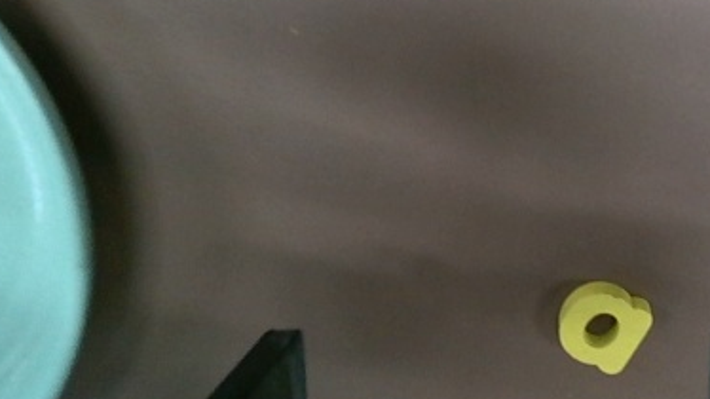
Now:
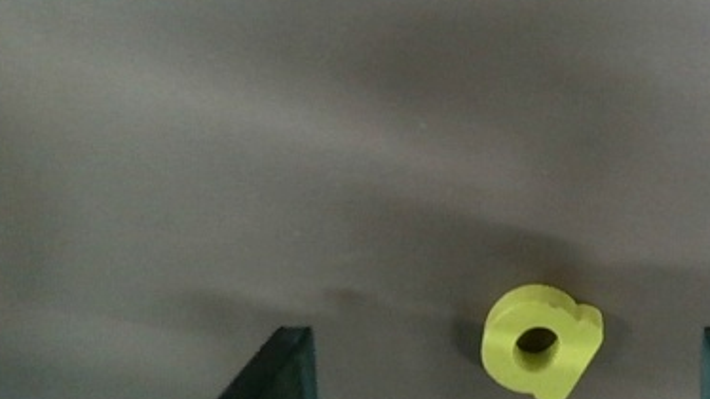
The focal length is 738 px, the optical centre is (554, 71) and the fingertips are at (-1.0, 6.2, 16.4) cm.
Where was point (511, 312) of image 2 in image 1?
[582, 302]
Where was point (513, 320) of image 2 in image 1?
[584, 308]
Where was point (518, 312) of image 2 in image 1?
[587, 303]
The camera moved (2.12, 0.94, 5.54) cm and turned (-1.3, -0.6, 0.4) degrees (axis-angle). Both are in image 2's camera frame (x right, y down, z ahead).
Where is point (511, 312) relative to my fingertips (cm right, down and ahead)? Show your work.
Same point in image 1: (582, 302)
Lens distortion: small
With the camera's turn undone = (582, 302) rotated by (1.3, 0.6, -0.4) degrees = (591, 284)
Parallax in x = 591 - 511 = 80 px
Pixels from centre = 591 - 554 = 37 px
Depth = (focal length · move right - pixels from centre · move ahead) / parallax = (738 · 2.12 - 37 · 5.54) / 80 = (1564.56 - 204.98) / 80 = 1359.58 / 80 = 17.0 cm
Right of the camera = (x - centre x) · depth / focal length = (511 - 554) · 17.0 / 738 = -1.0 cm
Down from the camera = (y - centre y) · depth / focal length = (312 - 71) · 17.0 / 738 = 5.6 cm
Offset = (right, down, depth) - fingertips = (-1.0, 5.6, 17.0) - (-1.0, 6.2, 16.4) = (0.0, -0.6, 0.6) cm
Between the fingers? maybe
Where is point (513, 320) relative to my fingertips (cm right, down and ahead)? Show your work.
Same point in image 1: (584, 308)
Lens distortion: small
With the camera's turn undone = (584, 308) rotated by (1.3, 0.6, -0.4) degrees = (593, 290)
Parallax in x = 593 - 513 = 80 px
Pixels from centre = 593 - 554 = 39 px
Depth = (focal length · move right - pixels from centre · move ahead) / parallax = (738 · 2.12 - 39 · 5.54) / 80 = (1564.56 - 216.06) / 80 = 1348.5 / 80 = 16.9 cm
Right of the camera = (x - centre x) · depth / focal length = (513 - 554) · 16.9 / 738 = -0.9 cm
Down from the camera = (y - centre y) · depth / focal length = (320 - 71) · 16.9 / 738 = 5.7 cm
Offset = (right, down, depth) - fingertips = (-0.9, 5.7, 16.9) - (-1.0, 6.2, 16.4) = (0.1, -0.5, 0.5) cm
Between the fingers? yes
